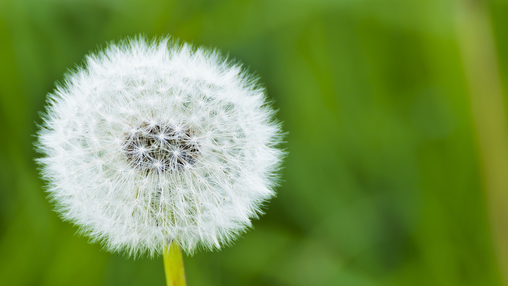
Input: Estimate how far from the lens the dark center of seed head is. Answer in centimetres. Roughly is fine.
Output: 11 cm
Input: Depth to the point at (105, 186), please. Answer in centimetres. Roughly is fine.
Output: 12 cm
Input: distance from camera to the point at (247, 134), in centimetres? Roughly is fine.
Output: 13 cm
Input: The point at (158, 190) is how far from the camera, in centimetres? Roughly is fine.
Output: 11 cm
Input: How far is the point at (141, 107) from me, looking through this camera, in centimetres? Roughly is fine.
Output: 12 cm
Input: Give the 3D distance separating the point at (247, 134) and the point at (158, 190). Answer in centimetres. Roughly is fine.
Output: 2 cm
